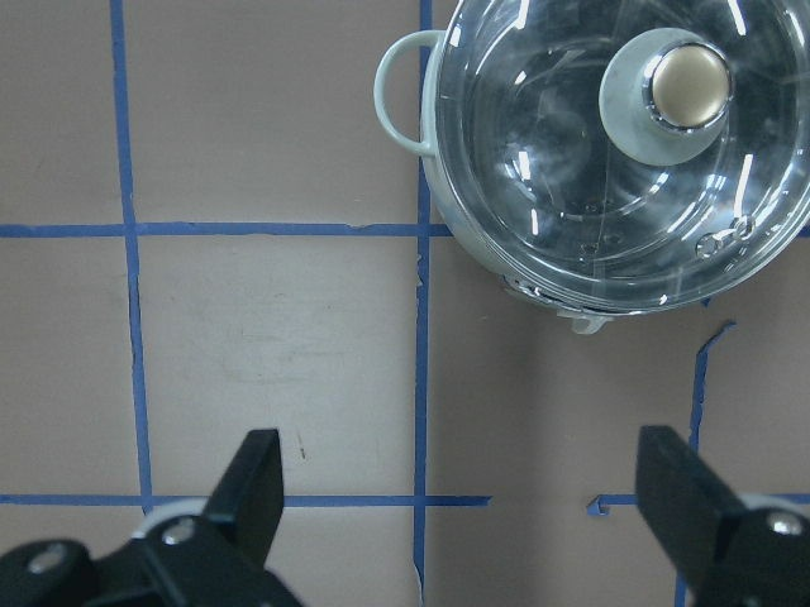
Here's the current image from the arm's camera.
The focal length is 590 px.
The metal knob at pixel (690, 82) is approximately 4 centimeters in width.
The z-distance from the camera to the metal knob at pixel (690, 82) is 28 centimeters.
